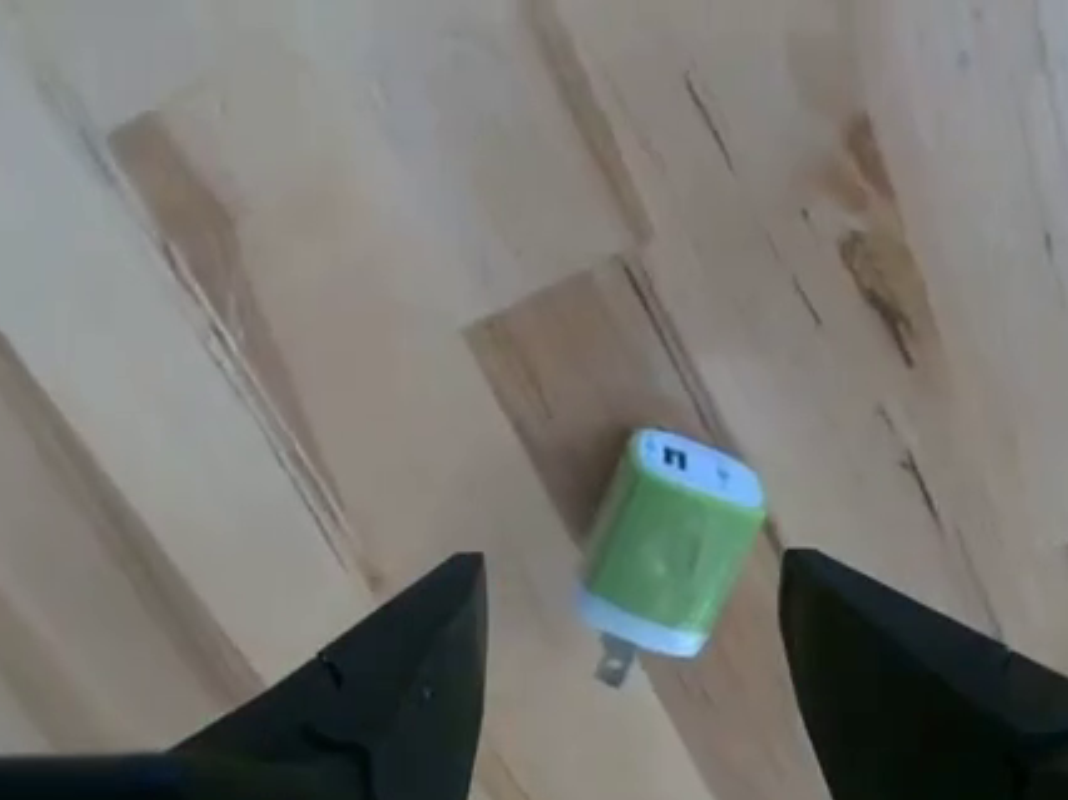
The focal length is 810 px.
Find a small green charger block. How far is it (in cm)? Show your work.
Location: (683, 515)
Endpoints: (592, 533), (726, 595)
Size in the image = √((726 - 592)² + (595 - 533)²) = 148 px
Physical size ≈ 2.8 cm
Depth = focal length · physical size / size in the image = 810 · 2.8 / 148 = 15.3 cm
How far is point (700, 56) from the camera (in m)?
0.147
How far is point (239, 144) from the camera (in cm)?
15.4
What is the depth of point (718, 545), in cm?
15.0
